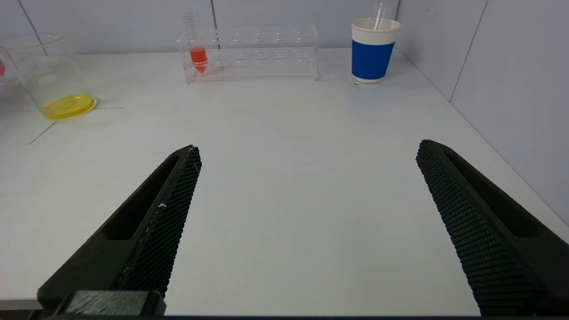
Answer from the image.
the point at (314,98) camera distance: 465 millimetres
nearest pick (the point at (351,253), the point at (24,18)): the point at (351,253)
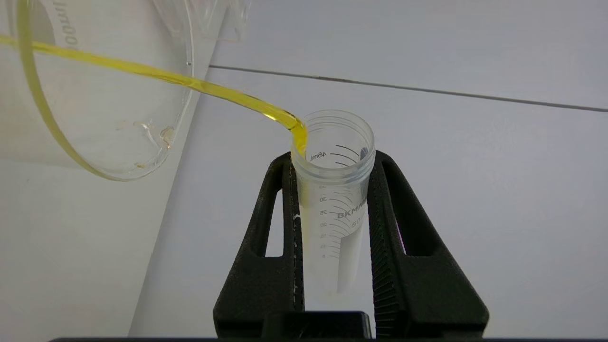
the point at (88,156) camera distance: 221 millimetres
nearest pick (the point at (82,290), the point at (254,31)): the point at (82,290)
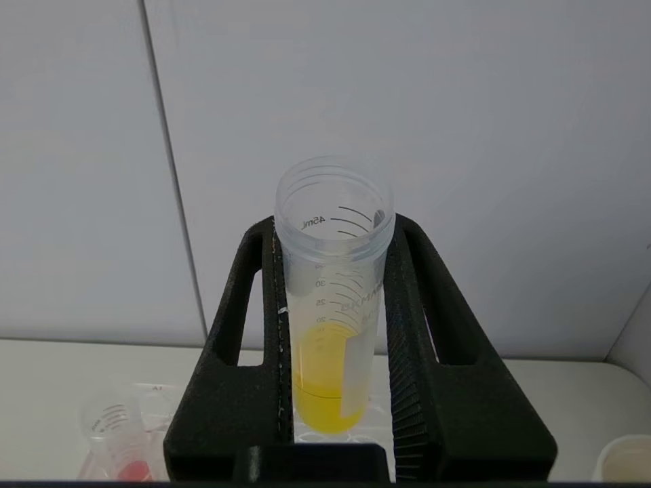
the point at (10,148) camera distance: 317 millimetres
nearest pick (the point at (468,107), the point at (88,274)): the point at (468,107)
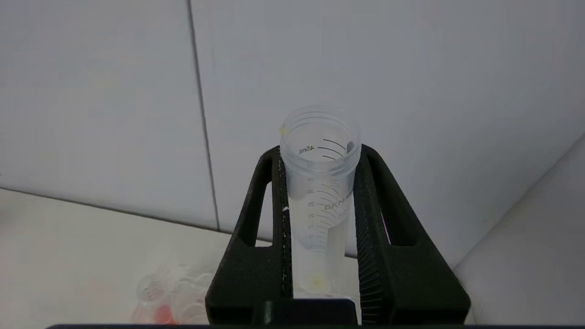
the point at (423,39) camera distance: 256 millimetres
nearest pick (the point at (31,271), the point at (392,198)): the point at (392,198)
